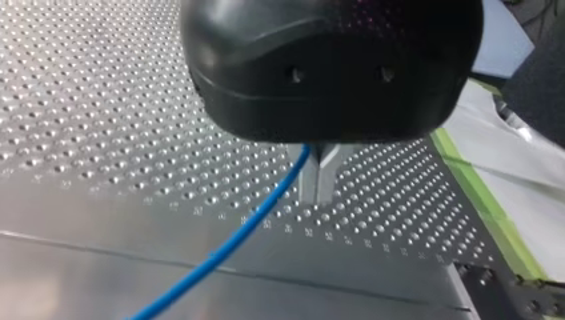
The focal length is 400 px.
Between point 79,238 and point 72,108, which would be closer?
point 79,238

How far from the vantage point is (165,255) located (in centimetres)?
29.1

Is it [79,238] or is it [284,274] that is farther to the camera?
[284,274]

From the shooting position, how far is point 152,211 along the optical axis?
31.8 cm

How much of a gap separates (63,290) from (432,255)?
319 millimetres

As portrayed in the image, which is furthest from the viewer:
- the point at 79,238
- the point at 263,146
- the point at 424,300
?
the point at 263,146

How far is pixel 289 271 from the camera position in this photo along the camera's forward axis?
32.0cm

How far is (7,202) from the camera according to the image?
0.912ft

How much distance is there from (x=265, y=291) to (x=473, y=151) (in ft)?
1.60

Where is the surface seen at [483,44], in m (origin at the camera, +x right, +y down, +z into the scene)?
(0.538, -0.352, 1.117)

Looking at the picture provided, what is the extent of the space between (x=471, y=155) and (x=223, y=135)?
0.41 meters

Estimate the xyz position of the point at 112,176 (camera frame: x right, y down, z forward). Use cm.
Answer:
(-14.2, 0.3, 33.0)

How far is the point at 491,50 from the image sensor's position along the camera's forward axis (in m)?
1.11

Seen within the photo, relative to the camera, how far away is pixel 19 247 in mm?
257

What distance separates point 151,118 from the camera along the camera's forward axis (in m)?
0.41

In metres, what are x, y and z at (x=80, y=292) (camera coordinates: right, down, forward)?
(-0.126, 0.073, 0.249)

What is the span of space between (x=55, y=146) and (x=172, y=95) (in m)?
0.15

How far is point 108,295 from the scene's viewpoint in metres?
0.25

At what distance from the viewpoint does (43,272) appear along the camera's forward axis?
25.0cm

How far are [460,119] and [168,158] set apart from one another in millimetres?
588

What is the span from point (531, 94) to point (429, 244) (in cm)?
68.8

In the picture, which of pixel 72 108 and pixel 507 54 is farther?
pixel 507 54

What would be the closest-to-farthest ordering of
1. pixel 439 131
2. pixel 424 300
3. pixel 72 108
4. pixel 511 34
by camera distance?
pixel 424 300
pixel 72 108
pixel 439 131
pixel 511 34
